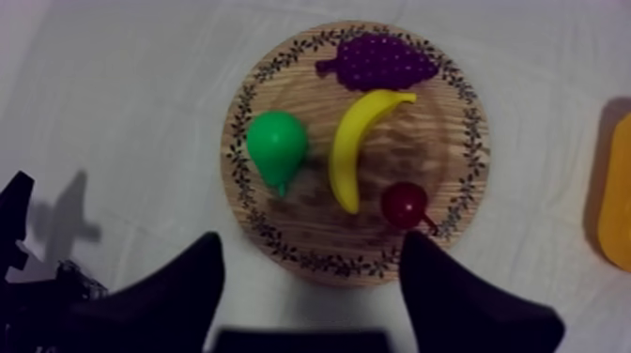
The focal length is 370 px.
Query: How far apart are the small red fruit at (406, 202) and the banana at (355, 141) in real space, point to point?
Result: 8.0 centimetres
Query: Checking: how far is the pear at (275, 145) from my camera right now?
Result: 36.2 centimetres
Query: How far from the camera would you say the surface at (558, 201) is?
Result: 36.8 centimetres
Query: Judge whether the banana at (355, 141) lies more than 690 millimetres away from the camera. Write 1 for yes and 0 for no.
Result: 0
